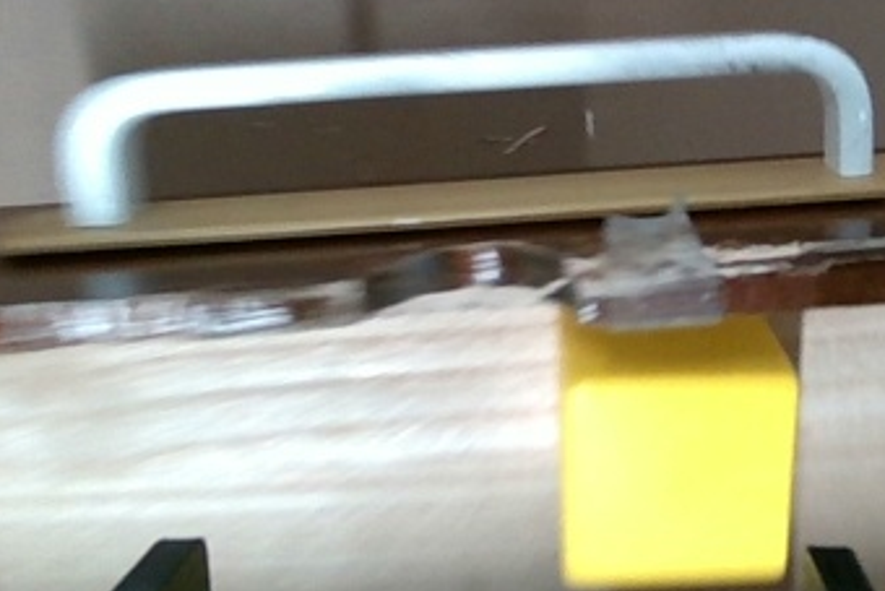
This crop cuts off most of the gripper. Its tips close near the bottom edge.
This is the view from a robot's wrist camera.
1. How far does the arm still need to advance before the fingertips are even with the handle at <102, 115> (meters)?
About 0.055 m.
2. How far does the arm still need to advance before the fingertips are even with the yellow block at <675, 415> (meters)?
About 0.064 m.
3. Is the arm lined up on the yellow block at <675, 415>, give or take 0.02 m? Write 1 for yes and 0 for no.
0
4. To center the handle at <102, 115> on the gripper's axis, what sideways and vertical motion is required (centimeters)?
Shift 8.9 cm to the left and 7.2 cm up.
